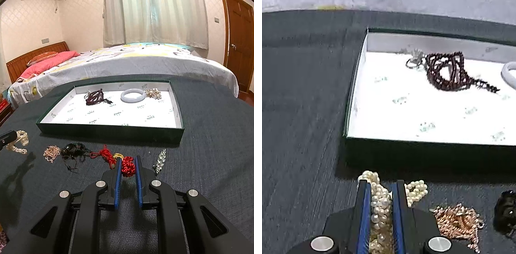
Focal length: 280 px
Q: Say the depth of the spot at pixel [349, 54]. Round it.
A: 15 inches
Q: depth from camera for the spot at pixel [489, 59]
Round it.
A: 15 inches
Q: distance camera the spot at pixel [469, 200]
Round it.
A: 8 inches
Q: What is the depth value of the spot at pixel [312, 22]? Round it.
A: 19 inches
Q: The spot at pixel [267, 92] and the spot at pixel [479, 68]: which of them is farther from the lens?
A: the spot at pixel [479, 68]
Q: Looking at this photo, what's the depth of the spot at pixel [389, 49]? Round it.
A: 15 inches
